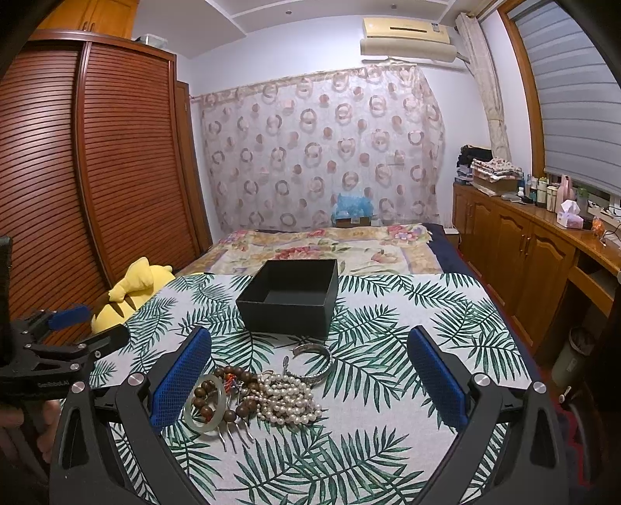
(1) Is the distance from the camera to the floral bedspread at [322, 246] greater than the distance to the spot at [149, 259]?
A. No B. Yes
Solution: B
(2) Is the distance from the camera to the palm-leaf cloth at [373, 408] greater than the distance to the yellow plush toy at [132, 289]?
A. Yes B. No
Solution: B
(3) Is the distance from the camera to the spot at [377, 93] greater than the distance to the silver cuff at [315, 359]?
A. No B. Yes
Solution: B
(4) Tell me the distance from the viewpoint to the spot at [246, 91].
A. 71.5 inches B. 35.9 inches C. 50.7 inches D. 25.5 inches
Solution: A
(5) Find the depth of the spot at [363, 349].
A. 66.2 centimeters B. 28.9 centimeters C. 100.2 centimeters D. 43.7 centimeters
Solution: B
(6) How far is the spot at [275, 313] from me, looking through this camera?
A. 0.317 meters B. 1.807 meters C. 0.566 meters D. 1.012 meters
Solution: A
